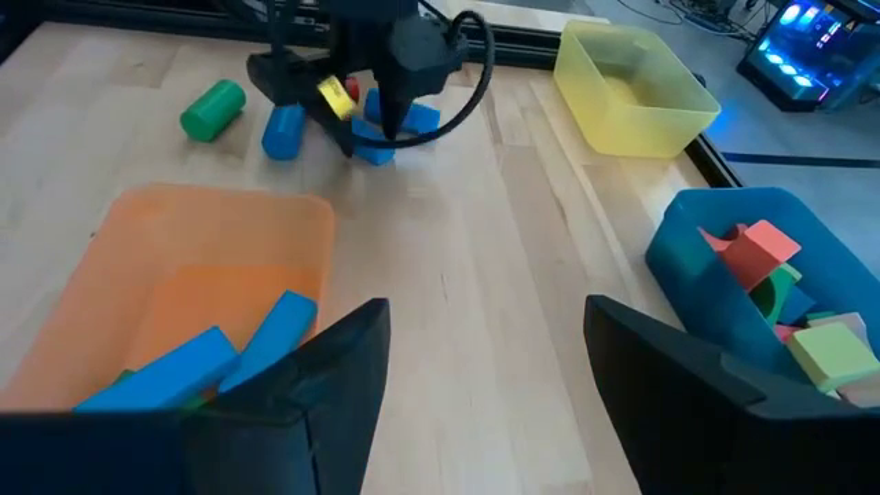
Question: Gripper needs to face the green block at (835,359). What's the shift across and up/down, in inches? Roughly is fine.
Answer: 8 in to the right and 4 in down in the gripper's frame.

Question: Straight-line distance, gripper fingertips to the long blue block at (422,116), in inches? Roughly is fine.
Answer: Approximately 14 in.

Question: If the end effector travels 8 in straight along where it's pointed, does it stop short of the green block at (835,359)?
Answer: no

